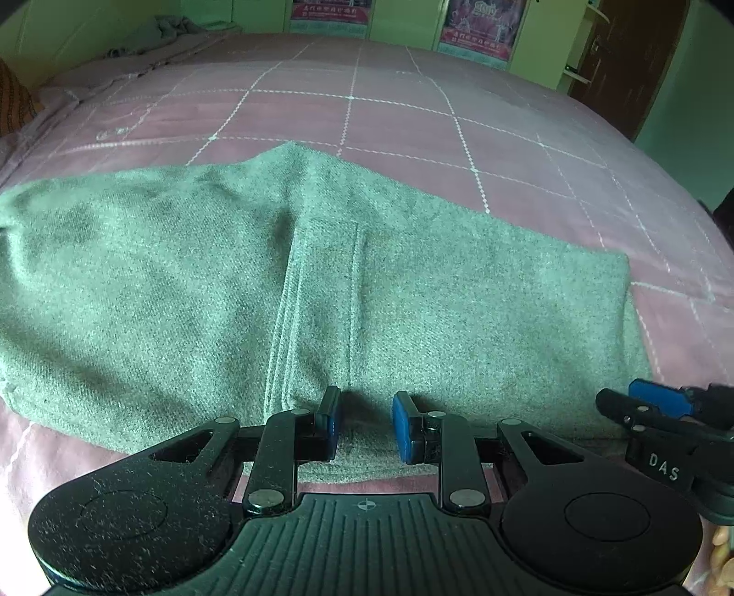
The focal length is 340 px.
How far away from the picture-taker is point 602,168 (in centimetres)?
39.6

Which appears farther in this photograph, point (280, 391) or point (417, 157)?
point (417, 157)

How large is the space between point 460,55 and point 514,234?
1718 millimetres

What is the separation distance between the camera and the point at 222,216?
0.188m

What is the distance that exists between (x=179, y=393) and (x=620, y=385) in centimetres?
24.8

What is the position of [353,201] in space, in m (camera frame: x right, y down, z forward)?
(-0.009, -0.075, 0.220)

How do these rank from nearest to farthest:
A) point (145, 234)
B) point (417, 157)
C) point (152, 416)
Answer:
point (152, 416) < point (145, 234) < point (417, 157)

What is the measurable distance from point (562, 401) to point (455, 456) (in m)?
0.132

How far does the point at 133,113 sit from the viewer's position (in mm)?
314

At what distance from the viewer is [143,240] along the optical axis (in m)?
0.170

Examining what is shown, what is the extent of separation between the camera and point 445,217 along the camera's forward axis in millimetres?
238

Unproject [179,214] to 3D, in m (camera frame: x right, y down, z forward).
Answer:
(-0.113, -0.061, 0.180)

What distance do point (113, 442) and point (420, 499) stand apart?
136 millimetres

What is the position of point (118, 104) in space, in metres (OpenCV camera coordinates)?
(-0.368, -0.313, 0.337)

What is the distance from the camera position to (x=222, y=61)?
0.491 metres

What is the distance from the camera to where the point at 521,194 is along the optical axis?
0.285 m

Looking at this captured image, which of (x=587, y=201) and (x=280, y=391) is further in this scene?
(x=587, y=201)

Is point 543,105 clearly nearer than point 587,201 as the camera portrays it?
No

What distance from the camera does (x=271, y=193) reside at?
215mm

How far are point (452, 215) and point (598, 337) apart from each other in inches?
5.39

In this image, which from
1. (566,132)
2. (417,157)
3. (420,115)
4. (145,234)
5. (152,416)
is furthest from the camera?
(566,132)

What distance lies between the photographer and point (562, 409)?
168 mm

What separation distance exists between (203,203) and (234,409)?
5.22 inches
